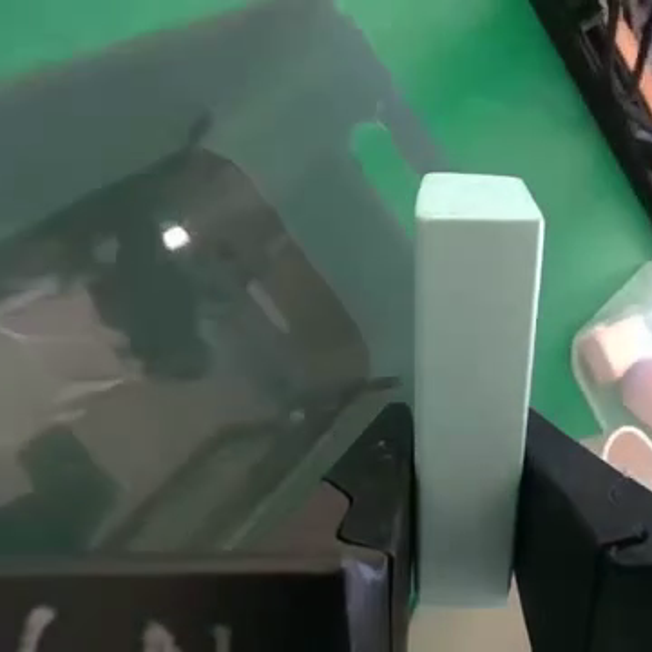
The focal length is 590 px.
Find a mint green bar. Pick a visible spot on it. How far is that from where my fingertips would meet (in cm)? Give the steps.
Where the fingertips would meet: pixel (450, 434), depth ≈ 11.0 cm
Mint green bar: pixel (475, 345), depth ≈ 7.4 cm
Ahead = object depth − fingertip depth = 7.4 − 11.0 = -3.6 cm
Right of the fingertips ≈ 0.0 cm
Down from the fingertips ≈ -1.7 cm
Distance = √(ahead² + right² + down²) = √((-3.6)² + 0.0² + (-1.7)²) = 4.0 cm
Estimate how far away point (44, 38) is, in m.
0.195
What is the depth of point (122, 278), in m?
0.194
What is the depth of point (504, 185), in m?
0.085
